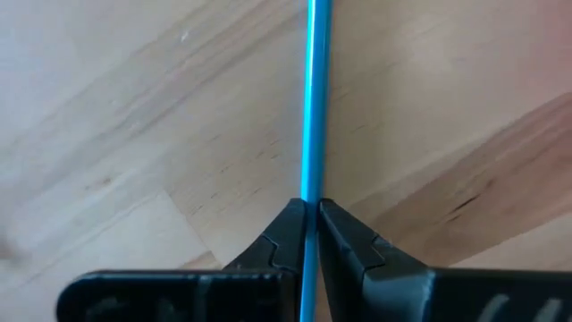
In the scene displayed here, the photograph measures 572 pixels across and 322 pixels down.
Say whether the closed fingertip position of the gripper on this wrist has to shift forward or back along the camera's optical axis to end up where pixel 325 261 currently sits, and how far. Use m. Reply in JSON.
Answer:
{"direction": "back", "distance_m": 0.023}

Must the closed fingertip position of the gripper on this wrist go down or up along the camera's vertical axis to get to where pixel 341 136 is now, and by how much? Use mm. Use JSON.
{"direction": "up", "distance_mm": 29}

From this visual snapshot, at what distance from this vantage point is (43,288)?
5.08 inches

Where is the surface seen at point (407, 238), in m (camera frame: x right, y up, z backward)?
(0.048, -0.030, -0.115)

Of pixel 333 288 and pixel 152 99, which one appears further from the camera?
pixel 152 99

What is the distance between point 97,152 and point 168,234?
4.2cm

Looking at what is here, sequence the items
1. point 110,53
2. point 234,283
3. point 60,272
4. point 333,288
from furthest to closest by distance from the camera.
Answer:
point 60,272, point 110,53, point 333,288, point 234,283

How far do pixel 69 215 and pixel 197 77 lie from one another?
0.080 meters

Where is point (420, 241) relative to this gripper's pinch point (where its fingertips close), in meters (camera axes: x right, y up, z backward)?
(0.043, -0.012, -0.006)

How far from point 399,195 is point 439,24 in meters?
0.061

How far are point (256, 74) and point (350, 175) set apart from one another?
50 millimetres

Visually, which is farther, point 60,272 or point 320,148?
point 60,272

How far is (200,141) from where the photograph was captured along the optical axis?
4.26 inches

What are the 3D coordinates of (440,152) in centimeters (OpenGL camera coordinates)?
(5.6, 0.4, -10.6)

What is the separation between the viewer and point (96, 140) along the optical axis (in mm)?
110

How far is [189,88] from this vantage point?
103mm

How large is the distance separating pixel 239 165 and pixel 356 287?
0.208 feet

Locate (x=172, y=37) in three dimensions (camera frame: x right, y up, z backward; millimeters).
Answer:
(-39, 43, -98)

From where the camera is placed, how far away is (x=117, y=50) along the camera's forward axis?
0.100 metres

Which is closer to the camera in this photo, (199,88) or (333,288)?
(333,288)

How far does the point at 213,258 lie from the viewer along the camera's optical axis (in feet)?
0.399

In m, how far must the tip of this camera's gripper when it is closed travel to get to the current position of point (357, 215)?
0.017

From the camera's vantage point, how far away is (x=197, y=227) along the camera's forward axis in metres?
0.118

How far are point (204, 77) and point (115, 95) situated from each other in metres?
0.034

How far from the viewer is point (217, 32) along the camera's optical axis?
9.8cm

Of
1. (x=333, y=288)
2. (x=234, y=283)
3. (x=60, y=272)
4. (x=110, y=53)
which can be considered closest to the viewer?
(x=234, y=283)

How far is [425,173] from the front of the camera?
10.8 centimetres
